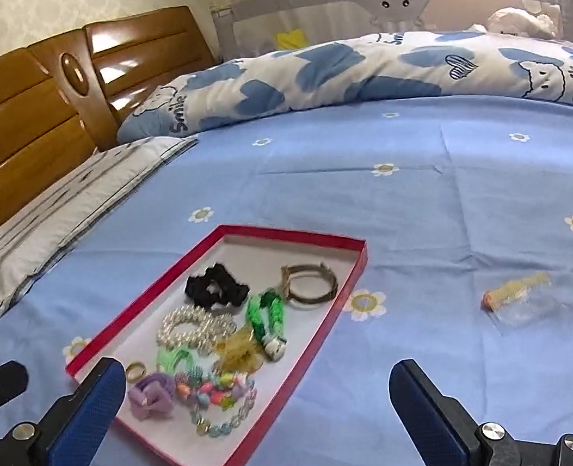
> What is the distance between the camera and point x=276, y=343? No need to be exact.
About 28 cm.
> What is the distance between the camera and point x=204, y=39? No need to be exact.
About 164 cm.
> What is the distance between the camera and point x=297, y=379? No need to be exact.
About 25 cm.
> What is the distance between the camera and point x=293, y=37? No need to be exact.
About 156 cm.
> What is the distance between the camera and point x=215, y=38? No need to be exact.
About 169 cm.
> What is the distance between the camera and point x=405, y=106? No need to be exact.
About 81 cm.
